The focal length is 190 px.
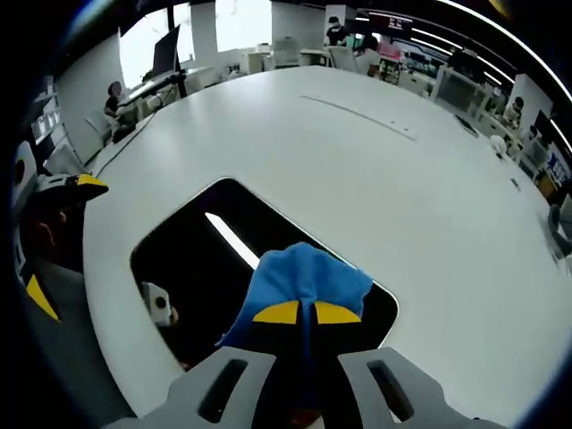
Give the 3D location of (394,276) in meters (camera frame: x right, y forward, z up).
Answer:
(0.085, 0.145, -0.050)

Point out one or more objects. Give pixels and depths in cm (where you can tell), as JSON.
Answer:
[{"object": "mirror", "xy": [197, 259]}, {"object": "cloth", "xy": [304, 279], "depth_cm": 12.2}, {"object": "big round white table", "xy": [402, 179], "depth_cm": 22.2}]

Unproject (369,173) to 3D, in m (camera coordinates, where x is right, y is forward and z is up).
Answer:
(0.091, 0.224, 0.058)

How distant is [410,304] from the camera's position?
0.424 feet

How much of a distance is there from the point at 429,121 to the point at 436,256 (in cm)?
46.2

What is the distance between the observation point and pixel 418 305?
0.128 m

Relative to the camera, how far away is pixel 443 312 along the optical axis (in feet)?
0.394

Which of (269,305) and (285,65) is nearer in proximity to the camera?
(269,305)

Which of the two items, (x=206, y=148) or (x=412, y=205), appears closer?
(x=412, y=205)

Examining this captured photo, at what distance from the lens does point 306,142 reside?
0.868 feet

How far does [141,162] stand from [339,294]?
15.45 inches

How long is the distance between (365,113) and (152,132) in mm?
525

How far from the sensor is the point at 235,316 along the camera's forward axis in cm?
12.2

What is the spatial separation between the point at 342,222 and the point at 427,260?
97 mm

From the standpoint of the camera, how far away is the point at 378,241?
16.7 cm

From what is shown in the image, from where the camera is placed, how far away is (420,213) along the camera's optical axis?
188 millimetres

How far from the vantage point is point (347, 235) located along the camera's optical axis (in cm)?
17.1

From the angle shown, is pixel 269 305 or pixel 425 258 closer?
pixel 269 305
